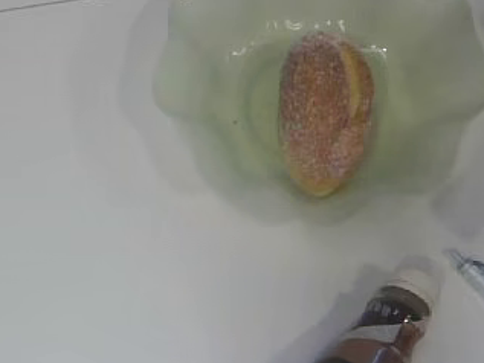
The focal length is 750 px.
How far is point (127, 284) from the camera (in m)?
0.515
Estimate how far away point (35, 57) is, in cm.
57.6
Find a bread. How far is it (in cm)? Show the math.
Pixel: (325, 78)
Edge pixels: (321, 196), (329, 34)
Apparent span = √((329 − 321)² + (196 − 34)²) = 162 px
Real span ≈ 10.7 cm
Distance from the camera = focal length × real span / apparent span = 750 × 10.7 / 162 = 49.5 cm
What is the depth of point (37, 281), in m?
0.520
